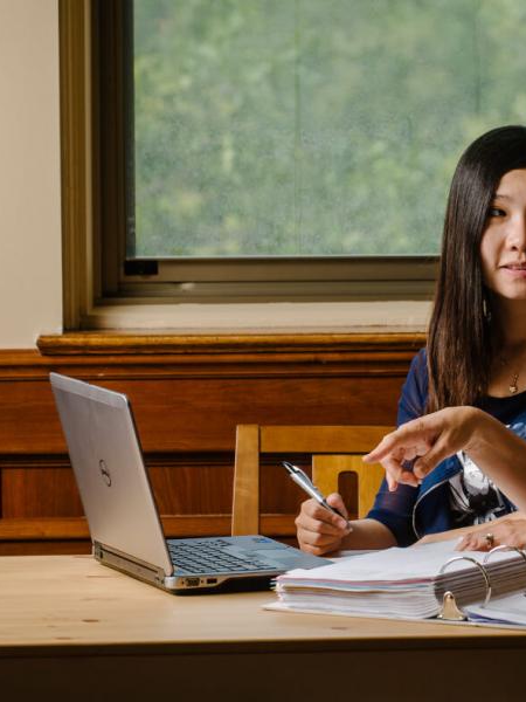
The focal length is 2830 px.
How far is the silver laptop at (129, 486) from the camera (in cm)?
285.4
